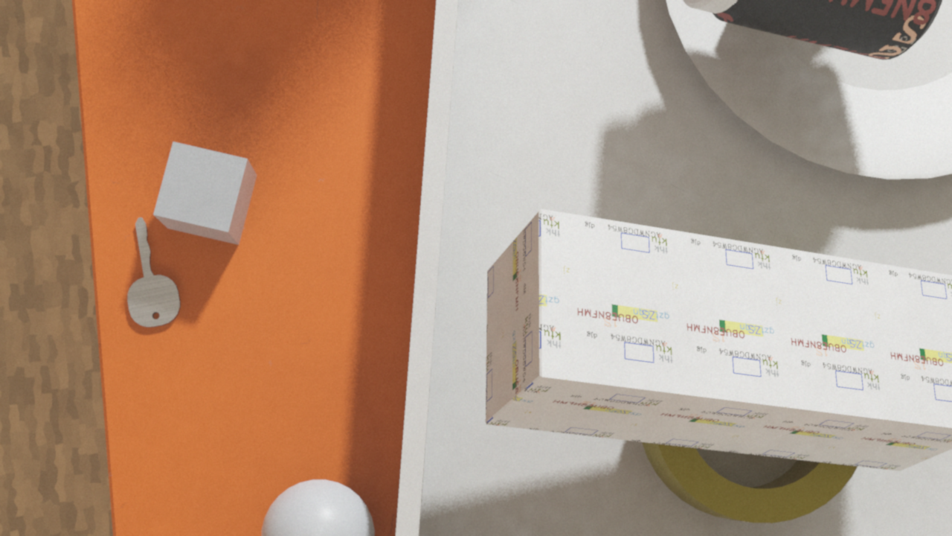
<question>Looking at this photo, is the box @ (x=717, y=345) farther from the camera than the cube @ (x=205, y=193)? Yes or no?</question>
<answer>No</answer>
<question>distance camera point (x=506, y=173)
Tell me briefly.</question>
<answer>Maybe 75 centimeters.</answer>
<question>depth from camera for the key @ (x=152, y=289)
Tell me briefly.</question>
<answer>Approximately 74 centimeters.</answer>
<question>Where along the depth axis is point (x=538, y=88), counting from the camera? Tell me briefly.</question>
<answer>Looks like 76 centimeters.</answer>
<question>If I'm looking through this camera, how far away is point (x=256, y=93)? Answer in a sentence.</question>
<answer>The depth is 76 centimeters.</answer>
